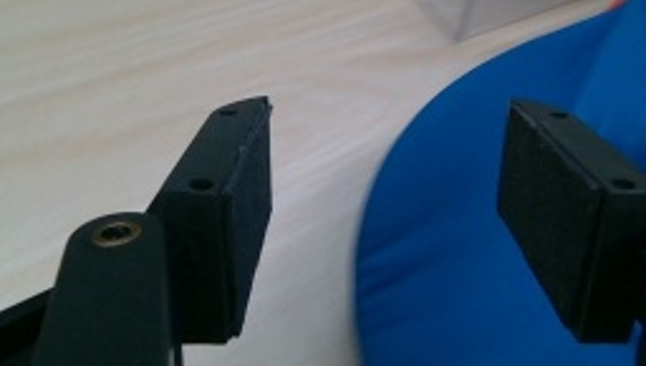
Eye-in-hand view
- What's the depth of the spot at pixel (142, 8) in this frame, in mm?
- 227mm
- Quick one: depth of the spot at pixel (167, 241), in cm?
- 8.0cm
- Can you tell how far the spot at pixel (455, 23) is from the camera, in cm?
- 22.3cm
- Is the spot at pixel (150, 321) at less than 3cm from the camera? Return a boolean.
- false
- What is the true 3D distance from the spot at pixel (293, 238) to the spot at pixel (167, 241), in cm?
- 9.4cm
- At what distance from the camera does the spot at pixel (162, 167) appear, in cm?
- 18.5cm
